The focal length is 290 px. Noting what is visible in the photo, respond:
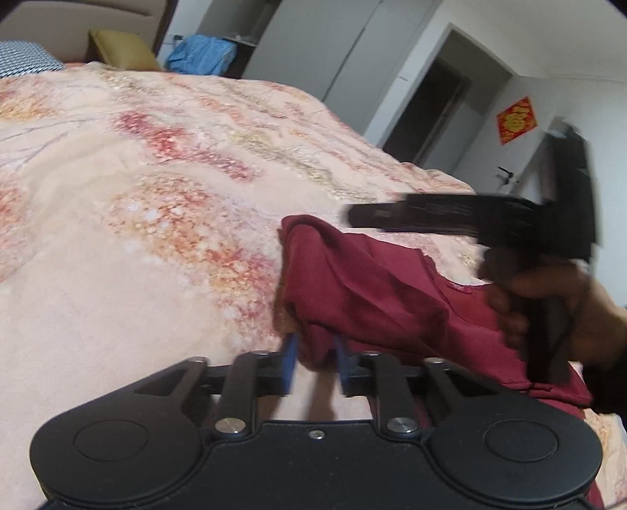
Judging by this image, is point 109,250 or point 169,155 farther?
point 169,155

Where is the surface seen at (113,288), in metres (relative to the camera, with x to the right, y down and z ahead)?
(-0.114, 0.010, 0.134)

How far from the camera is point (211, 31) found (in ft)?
6.371

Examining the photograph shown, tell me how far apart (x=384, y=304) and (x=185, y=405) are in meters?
0.175

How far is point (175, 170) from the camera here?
10.56 inches

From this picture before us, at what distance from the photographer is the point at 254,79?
2.320 metres

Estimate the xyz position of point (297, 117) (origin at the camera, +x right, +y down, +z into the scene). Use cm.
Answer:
(-8.9, -64.4, 112.7)

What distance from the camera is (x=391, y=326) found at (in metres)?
0.198

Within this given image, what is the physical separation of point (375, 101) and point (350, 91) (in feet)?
0.823

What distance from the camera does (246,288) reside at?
195mm

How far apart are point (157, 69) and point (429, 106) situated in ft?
12.436

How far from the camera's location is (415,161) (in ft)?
13.263

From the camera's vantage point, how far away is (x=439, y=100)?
3556mm

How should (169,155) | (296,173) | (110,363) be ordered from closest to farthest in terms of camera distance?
1. (110,363)
2. (169,155)
3. (296,173)

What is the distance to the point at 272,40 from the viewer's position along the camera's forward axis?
2.117 m

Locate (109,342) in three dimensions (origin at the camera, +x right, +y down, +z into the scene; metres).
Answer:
(-0.100, 0.034, 0.111)

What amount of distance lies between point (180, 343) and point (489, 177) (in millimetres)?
2669

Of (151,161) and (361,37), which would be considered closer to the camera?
(151,161)

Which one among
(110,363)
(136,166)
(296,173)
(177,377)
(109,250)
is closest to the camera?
(177,377)

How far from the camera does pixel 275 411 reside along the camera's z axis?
133 millimetres

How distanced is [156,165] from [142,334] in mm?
212

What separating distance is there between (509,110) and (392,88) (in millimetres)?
1146

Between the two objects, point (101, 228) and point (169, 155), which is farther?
point (169, 155)
